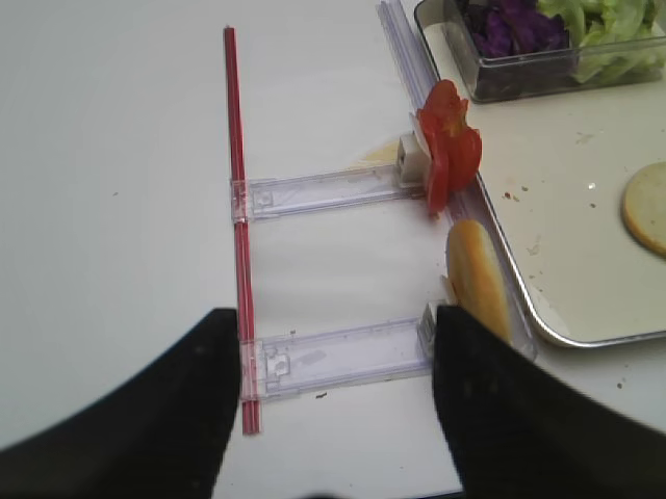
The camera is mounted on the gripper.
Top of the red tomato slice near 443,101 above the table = 5.7 cm
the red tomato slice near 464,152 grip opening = 2.1 cm
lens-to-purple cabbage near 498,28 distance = 47.0 cm
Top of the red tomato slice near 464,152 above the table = 5.8 cm
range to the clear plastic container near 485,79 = 43.5 cm
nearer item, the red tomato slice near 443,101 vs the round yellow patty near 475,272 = The round yellow patty
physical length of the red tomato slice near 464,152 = 4.2 cm
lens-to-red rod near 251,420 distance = 31.5 cm
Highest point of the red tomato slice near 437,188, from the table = 5.5 cm
